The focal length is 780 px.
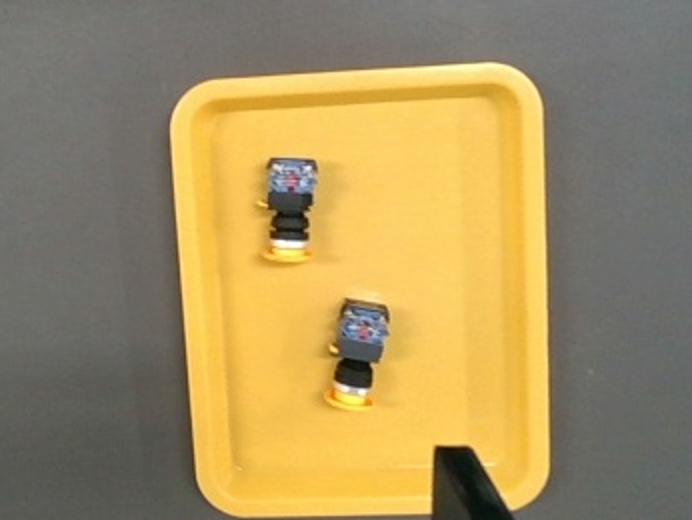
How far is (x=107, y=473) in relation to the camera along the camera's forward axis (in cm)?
62.9

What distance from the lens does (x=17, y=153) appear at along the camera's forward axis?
1.894 ft

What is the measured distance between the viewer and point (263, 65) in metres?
0.573

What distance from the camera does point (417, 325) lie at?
2.010 ft

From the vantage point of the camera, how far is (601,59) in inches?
22.97

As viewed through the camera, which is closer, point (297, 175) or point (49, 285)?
point (297, 175)

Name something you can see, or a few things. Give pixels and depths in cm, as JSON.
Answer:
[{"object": "tray", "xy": [477, 181], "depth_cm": 59.4}]

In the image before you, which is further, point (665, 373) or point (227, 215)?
point (665, 373)

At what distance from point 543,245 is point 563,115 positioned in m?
0.098

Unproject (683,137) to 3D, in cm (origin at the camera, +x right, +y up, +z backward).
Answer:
(24.4, 9.1, -59.7)

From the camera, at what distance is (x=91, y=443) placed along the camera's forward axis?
24.56 inches

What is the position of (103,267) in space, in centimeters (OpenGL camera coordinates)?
(-19.3, -0.6, -59.7)

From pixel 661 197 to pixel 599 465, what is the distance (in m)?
0.212

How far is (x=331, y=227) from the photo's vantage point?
0.596 m

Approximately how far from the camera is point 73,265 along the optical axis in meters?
0.596

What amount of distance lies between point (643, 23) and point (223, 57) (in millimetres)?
307

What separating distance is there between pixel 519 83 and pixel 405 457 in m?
0.299
